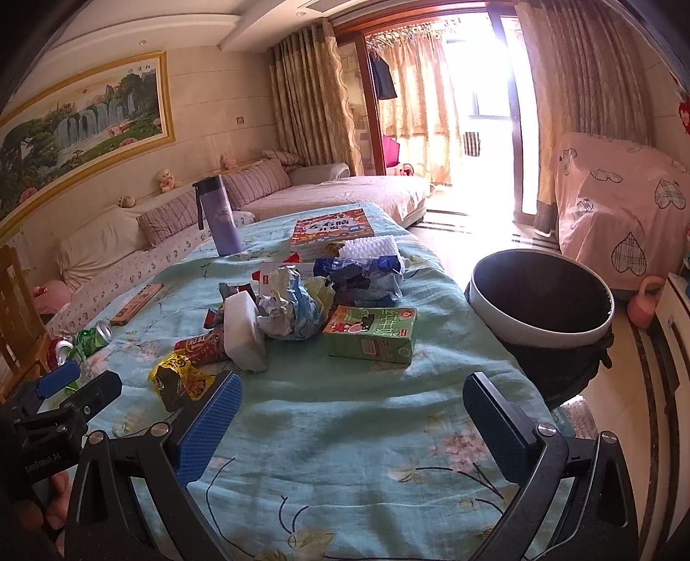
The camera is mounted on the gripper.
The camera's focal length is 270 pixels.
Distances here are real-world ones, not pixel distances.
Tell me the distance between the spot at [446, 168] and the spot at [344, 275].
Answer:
Looks like 3524 millimetres.
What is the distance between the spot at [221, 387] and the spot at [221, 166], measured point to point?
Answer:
Around 2789 millimetres.
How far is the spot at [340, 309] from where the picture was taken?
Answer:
The spot at [340, 309] sits about 275 millimetres away.
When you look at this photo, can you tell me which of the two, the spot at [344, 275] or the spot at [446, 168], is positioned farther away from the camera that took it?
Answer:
The spot at [446, 168] is more distant.
